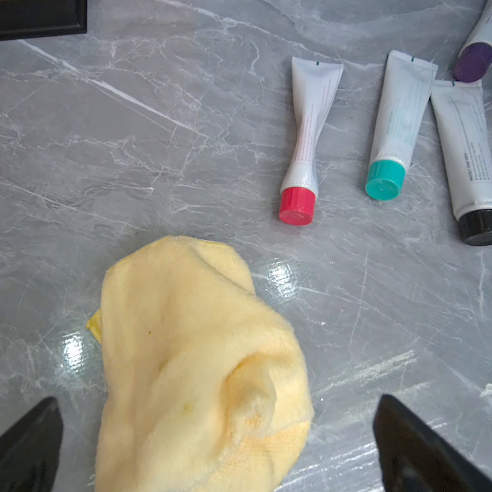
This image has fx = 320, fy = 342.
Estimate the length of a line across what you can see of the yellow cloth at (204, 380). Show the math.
Physical span ≈ 13.4 cm
Opposite edges: (106, 383), (307, 377)
Span in the image = √((307 - 106)² + (383 - 377)²) = 201 px
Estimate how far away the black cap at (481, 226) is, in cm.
24.9
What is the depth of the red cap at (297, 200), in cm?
25.3
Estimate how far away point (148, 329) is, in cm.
21.4
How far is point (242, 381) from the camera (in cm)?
19.0
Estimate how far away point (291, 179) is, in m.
0.254
